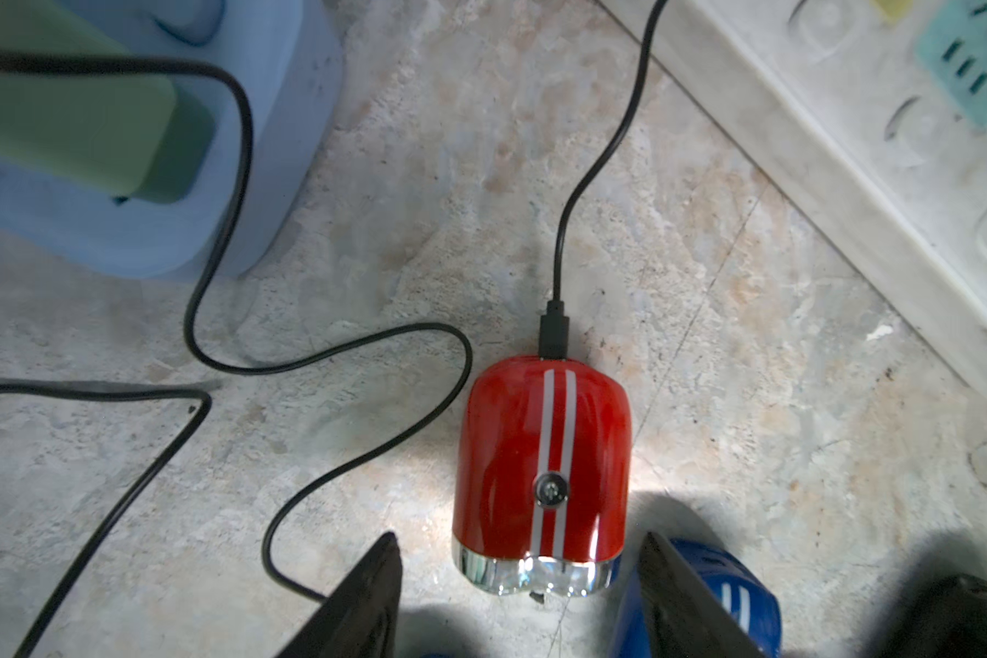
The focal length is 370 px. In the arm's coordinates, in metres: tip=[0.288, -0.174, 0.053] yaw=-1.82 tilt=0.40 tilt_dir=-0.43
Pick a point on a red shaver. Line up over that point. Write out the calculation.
Red shaver: at (541, 456)
Spot straight below the gripper: (518, 532)
Offset right in the picture ≈ 0.005 m
Offset up in the picture ≈ 0.019 m
Picture right, in the arm's axes = (cos(yaw), sin(yaw)) = (cos(-1.82), sin(-1.82)) = (-0.247, -0.969)
Picture up, in the arm's axes = (-sin(yaw), cos(yaw)) = (0.969, -0.247)
Move = offset right · picture right + offset up · picture up = 0.005 · (-0.247, -0.969) + 0.019 · (0.969, -0.247) = (0.017, -0.010) m
Goal = tip + move = (0.288, -0.174) + (0.017, -0.010) = (0.305, -0.184) m
Distance to move = √(0.017² + (-0.010)²) = 0.01972 m
Lined up to begin with (within 0.02 m)? 0.01972 < 0.02, so yes
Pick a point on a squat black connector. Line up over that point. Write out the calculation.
Squat black connector: at (554, 333)
Spot straight below the gripper: (518, 532)
Offset right in the picture ≈ 0.012 m
Offset up in the picture ≈ 0.049 m
Picture right, in the arm's axes = (cos(yaw), sin(yaw)) = (cos(-1.82), sin(-1.82)) = (-0.247, -0.969)
Picture up, in the arm's axes = (-sin(yaw), cos(yaw)) = (0.969, -0.247)
Move = offset right · picture right + offset up · picture up = 0.012 · (-0.247, -0.969) + 0.049 · (0.969, -0.247) = (0.045, -0.024) m
Goal = tip + move = (0.288, -0.174) + (0.045, -0.024) = (0.333, -0.198) m
Distance to move = √(0.045² + (-0.024)²) = 0.051 m
Lined up to begin with (within 0.02 m)? 0.051 ≥ 0.02, so no
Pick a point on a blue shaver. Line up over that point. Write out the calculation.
Blue shaver: at (757, 606)
Spot straight below the gripper: (518, 532)
Offset right in the picture ≈ 0.079 m
Offset up in the picture ≈ -0.037 m
Picture right, in the arm's axes = (cos(yaw), sin(yaw)) = (cos(-1.82), sin(-1.82)) = (-0.247, -0.969)
Picture up, in the arm's axes = (-sin(yaw), cos(yaw)) = (0.969, -0.247)
Move = offset right · picture right + offset up · picture up = 0.079 · (-0.247, -0.969) + (-0.037) · (0.969, -0.247) = (-0.055, -0.067) m
Goal = tip + move = (0.288, -0.174) + (-0.055, -0.067) = (0.233, -0.241) m
Distance to move = √((-0.055)² + (-0.067)²) = 0.087 m
Lined up to begin with (within 0.02 m)? 0.087 ≥ 0.02, so no
